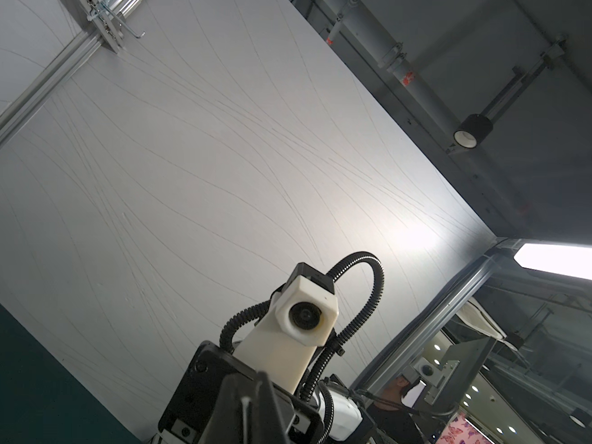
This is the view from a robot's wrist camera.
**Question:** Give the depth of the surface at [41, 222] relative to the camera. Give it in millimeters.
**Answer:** 616 mm

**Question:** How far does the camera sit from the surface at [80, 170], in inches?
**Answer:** 25 in

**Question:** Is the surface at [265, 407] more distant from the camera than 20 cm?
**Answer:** no

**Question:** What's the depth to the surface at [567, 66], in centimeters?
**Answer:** 242 cm

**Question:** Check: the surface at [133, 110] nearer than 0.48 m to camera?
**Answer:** no

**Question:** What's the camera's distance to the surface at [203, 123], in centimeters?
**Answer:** 70 cm

